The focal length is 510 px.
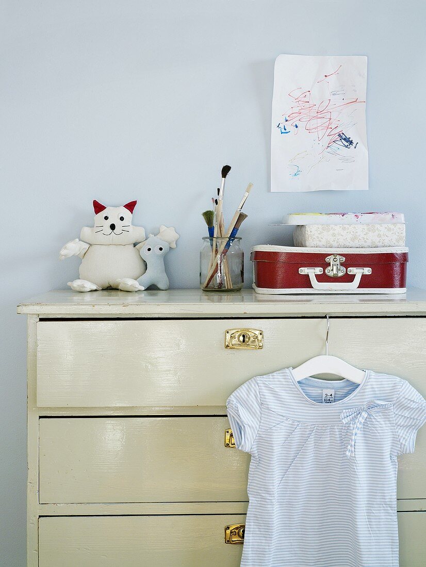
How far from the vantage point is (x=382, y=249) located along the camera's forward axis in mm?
1283

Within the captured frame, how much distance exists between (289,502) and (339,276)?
0.55 metres

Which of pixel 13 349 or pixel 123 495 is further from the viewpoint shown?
pixel 13 349

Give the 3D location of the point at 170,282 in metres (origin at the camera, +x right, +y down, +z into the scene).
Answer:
(-0.13, 0.00, 1.56)

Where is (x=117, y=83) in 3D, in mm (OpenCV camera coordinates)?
(-288, -604, 1524)

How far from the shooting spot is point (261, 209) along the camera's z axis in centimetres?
156

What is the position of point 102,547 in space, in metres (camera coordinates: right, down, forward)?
(-0.25, 0.60, 1.14)

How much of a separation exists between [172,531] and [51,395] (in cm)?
41

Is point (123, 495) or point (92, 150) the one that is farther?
point (92, 150)

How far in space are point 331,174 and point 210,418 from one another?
33.2 inches

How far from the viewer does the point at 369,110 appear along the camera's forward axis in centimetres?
156

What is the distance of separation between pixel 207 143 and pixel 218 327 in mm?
663

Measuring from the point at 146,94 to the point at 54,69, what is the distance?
11.1 inches

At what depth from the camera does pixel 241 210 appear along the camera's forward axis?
1467 mm

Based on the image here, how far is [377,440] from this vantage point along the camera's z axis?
113 centimetres

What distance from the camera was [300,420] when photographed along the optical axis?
1.14m

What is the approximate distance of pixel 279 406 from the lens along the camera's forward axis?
113 centimetres

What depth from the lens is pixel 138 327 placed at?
3.73 ft

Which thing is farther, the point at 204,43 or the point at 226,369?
the point at 204,43

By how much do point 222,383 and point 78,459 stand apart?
37 centimetres

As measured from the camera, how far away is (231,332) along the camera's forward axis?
3.73 ft
